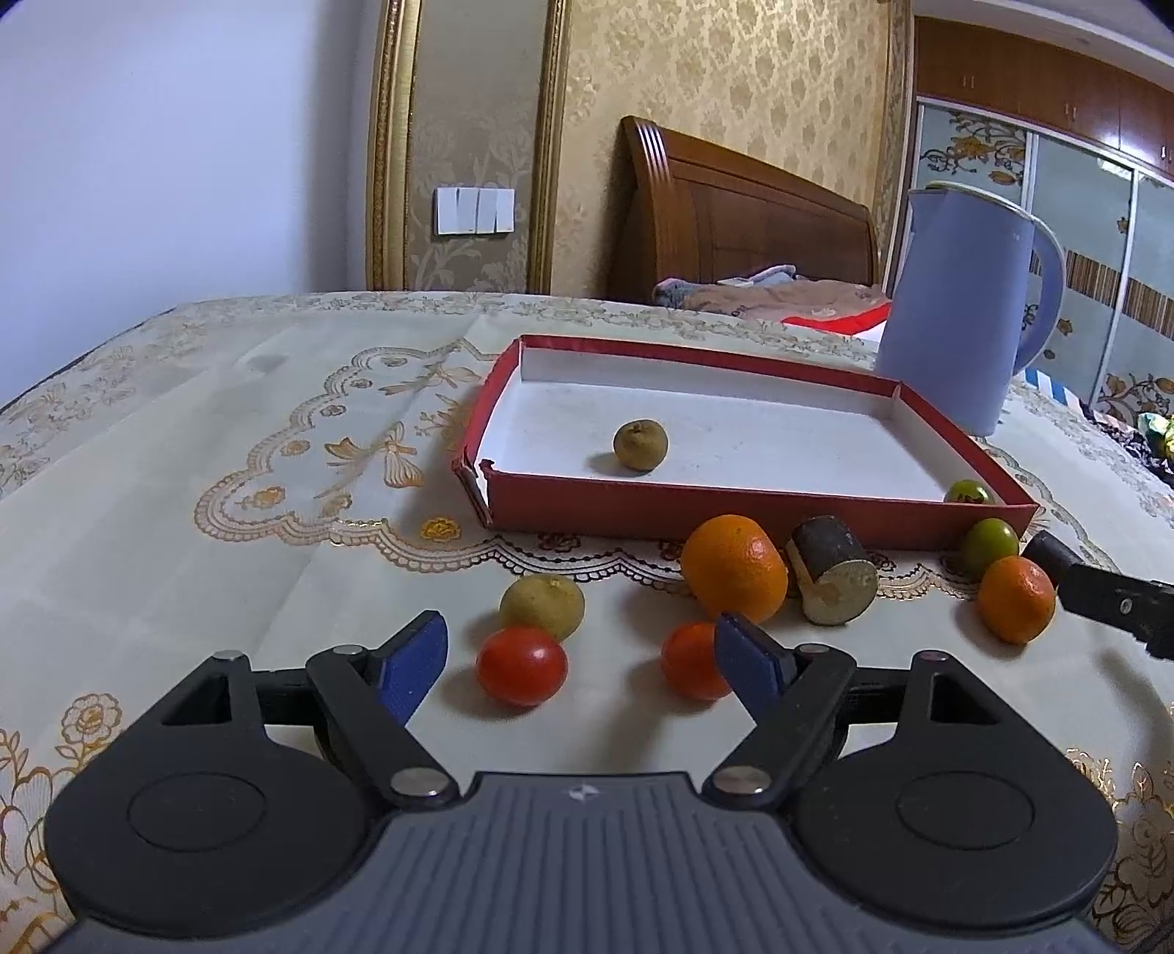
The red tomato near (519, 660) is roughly 2.7 centimeters across.
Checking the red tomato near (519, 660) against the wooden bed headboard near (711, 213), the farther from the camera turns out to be the wooden bed headboard.
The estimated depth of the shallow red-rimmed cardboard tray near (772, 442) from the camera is 34.8 centimeters.
